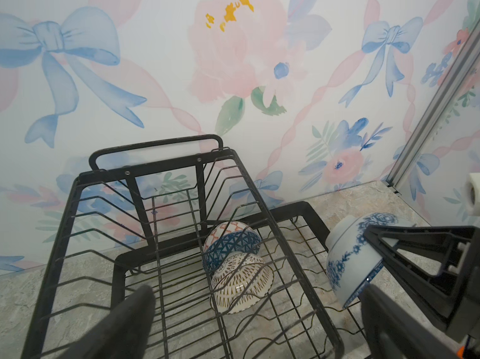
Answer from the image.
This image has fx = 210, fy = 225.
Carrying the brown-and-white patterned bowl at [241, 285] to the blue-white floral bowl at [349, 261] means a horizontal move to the right in the frame.
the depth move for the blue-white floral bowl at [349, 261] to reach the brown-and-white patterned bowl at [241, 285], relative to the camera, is farther
